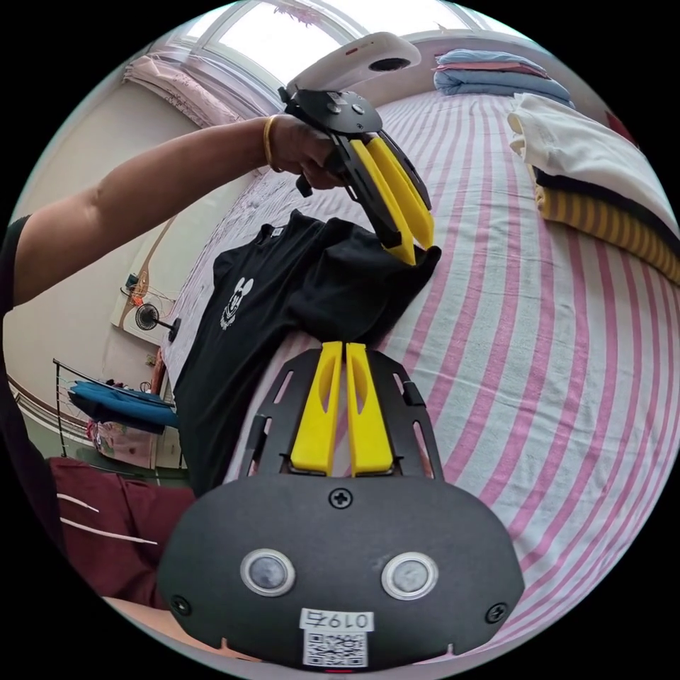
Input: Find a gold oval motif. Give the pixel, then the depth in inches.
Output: The camera can't see the gold oval motif from here.
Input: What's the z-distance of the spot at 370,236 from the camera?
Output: Roughly 11.1 in
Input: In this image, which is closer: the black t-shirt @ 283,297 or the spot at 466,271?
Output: The spot at 466,271
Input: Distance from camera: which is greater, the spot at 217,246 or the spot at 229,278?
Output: The spot at 217,246
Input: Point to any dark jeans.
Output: I can't spot any dark jeans.
